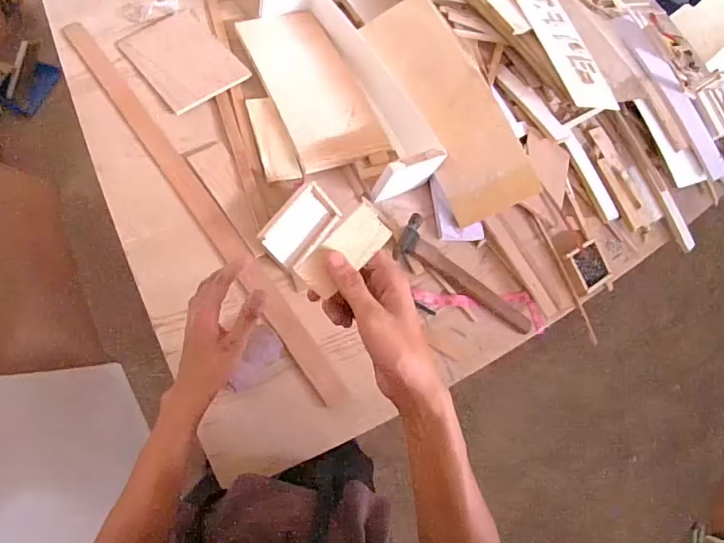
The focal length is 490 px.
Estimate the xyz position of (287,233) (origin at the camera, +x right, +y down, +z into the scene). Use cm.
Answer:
(-12.0, -6.1, 78.2)

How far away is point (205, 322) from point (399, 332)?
213mm

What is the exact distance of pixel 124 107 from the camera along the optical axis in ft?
2.726

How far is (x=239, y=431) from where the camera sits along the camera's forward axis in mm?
683

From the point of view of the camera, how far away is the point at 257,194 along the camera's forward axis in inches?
33.26

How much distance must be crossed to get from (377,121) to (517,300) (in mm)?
443

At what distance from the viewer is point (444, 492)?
1.219 ft

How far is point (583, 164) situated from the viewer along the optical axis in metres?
1.080

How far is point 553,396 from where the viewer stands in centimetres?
160.3

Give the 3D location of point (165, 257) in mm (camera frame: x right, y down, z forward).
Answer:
(-321, -26, 758)

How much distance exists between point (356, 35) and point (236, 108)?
0.986 ft

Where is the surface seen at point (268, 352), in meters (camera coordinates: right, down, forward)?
(-0.143, 0.125, 0.738)

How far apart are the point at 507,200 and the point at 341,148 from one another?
12.63 inches

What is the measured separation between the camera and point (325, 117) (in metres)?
0.905

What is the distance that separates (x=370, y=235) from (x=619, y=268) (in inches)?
35.15

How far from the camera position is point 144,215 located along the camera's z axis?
772 millimetres

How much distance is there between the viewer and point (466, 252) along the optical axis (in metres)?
0.930

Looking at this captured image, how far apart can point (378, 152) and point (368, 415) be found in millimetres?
484
